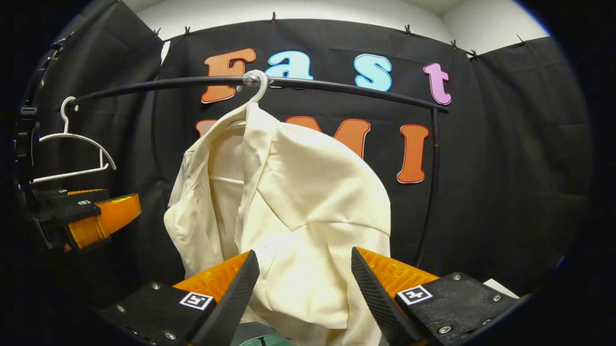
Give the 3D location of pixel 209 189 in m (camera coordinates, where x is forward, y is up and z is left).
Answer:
(0.319, -0.036, 0.177)

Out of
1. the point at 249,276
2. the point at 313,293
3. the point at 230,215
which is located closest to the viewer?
the point at 249,276

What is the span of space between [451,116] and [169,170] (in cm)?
163.5

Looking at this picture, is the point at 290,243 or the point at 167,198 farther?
the point at 167,198

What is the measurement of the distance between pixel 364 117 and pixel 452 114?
579mm

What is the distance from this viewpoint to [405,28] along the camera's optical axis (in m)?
0.82

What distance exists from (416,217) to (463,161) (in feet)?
1.54

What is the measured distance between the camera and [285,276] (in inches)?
8.47

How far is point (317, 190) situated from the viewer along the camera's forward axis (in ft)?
0.81

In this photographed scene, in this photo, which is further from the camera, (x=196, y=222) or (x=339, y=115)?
(x=339, y=115)

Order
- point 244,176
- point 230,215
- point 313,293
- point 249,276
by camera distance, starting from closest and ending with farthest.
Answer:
point 249,276
point 313,293
point 244,176
point 230,215

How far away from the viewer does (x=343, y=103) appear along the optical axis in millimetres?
837

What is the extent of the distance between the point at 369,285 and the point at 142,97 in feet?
4.26

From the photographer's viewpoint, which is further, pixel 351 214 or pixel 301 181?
pixel 301 181

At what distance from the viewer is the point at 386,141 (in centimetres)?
86.2

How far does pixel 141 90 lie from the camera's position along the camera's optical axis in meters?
0.23

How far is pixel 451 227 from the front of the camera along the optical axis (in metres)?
0.91

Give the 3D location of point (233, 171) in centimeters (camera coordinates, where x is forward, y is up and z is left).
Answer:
(31.3, 0.2, 12.5)

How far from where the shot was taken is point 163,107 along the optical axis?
79.2cm

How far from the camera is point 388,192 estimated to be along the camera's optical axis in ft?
2.92

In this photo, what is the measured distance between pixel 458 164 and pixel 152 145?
1.74 meters

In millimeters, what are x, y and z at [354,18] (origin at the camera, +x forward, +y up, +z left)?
(837, 1113, -324)

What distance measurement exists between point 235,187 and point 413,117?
3.004 feet
